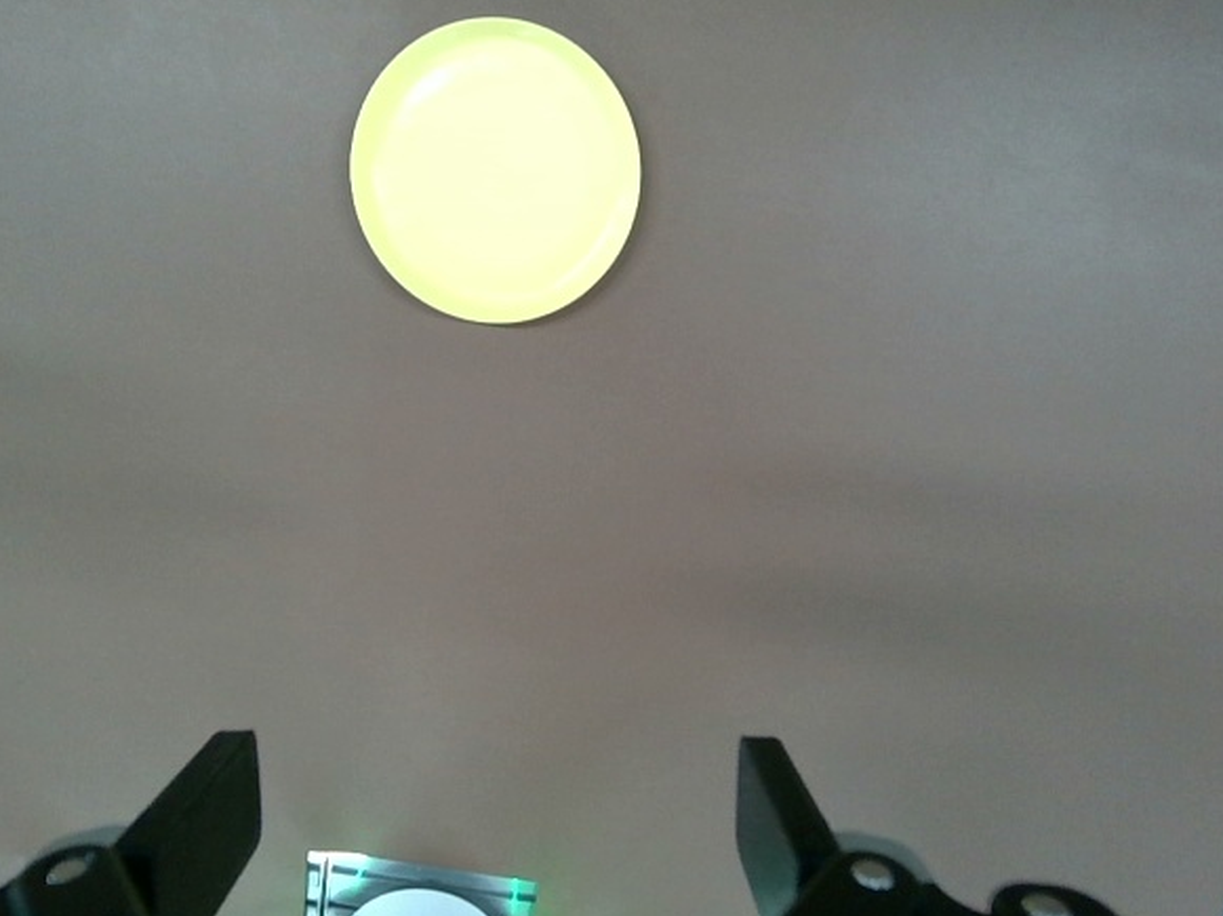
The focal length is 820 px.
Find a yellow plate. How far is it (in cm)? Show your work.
Location: (497, 150)
Opposite edges: (494, 17), (494, 323)
Apparent size = 323 - 17 = 306 px
True size ~ 18.7 cm
Distance from the camera = focal length * true size / apparent size = 820 * 18.7 / 306 = 50.1 cm
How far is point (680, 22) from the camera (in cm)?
50.4
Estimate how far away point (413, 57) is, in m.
0.504
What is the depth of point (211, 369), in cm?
57.4
